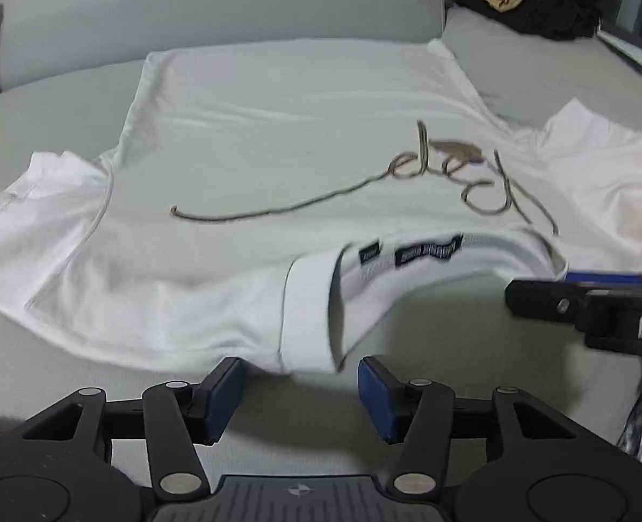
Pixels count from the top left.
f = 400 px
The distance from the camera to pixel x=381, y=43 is 54 cm.
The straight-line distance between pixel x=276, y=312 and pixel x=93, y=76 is 52 cm.
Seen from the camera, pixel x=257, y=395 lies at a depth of 16 cm.
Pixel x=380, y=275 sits 18 cm from the camera.
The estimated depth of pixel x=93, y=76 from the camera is 46 cm.
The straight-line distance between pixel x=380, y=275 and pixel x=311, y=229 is 7 cm.
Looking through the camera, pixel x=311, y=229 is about 23 cm away.
